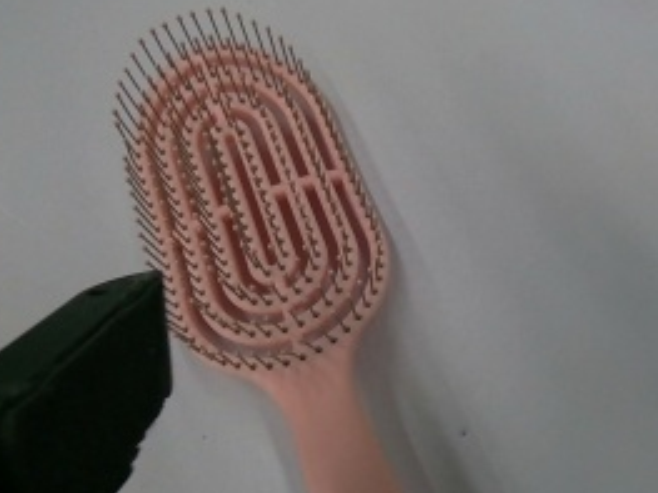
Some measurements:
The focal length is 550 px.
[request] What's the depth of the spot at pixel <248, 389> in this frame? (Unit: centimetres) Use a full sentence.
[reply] Looking through the camera, the spot at pixel <248, 389> is about 17 cm away.
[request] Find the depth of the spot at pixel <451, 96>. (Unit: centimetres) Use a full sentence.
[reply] The estimated depth of the spot at pixel <451, 96> from the camera is 20 cm.
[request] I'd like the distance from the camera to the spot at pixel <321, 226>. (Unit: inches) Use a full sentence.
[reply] The z-distance from the camera to the spot at pixel <321, 226> is 7 in.
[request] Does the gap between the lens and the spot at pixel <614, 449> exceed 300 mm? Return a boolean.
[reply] False
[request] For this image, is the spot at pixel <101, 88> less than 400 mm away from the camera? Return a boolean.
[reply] True
